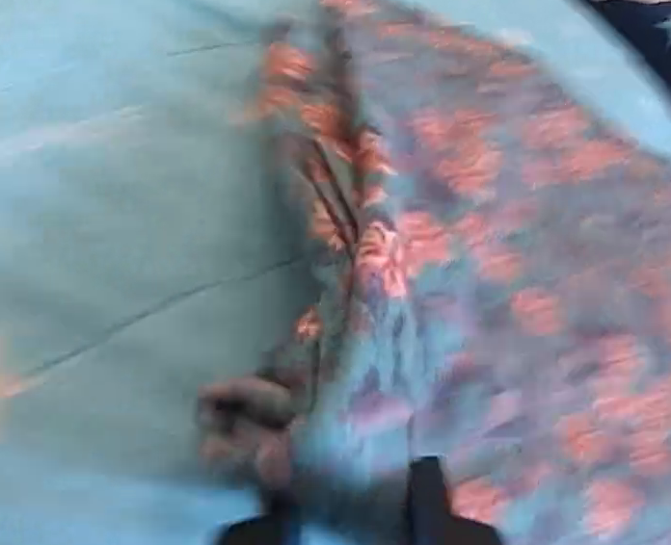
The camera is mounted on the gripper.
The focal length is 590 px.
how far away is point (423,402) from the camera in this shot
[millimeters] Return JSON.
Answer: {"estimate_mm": 143}
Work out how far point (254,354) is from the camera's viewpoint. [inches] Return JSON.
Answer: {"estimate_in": 5.9}
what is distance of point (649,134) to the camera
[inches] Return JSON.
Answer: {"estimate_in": 17.2}
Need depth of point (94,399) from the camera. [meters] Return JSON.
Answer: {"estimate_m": 0.126}
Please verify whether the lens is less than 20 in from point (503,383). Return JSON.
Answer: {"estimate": true}
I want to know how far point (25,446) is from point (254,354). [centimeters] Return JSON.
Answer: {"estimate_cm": 6.2}
